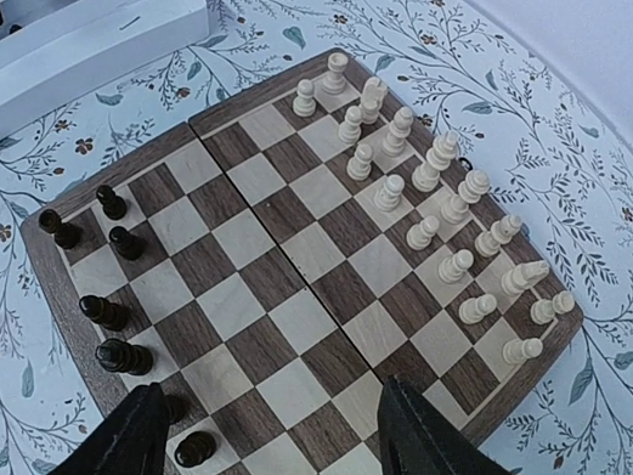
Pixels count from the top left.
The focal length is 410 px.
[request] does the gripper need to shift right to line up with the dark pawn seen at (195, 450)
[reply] No.
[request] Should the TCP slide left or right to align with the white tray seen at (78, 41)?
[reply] Should be left.
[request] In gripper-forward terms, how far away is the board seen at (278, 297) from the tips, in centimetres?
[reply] Around 12.2 centimetres to go.
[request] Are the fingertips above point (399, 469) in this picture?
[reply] Yes.
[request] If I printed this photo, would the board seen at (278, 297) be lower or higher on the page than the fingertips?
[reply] In the photo, the board seen at (278, 297) appears higher than the fingertips.
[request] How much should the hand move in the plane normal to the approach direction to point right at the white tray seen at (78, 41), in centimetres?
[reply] It's 18.9 centimetres left and 6.6 centimetres up in the gripper's frame.
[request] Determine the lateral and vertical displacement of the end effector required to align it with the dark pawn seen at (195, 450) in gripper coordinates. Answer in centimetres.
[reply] The alignment correction needed for the dark pawn seen at (195, 450) in gripper coordinates is 3.5 centimetres left and 9.5 centimetres down.
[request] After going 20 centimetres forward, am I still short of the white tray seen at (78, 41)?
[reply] Yes.
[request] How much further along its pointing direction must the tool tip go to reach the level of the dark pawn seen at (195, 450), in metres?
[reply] 0.038 metres.
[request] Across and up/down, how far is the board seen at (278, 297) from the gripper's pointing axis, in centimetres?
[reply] To line the gripper up with the board seen at (278, 297) in its own frame, it should move 0.7 centimetres right and 6.6 centimetres down.
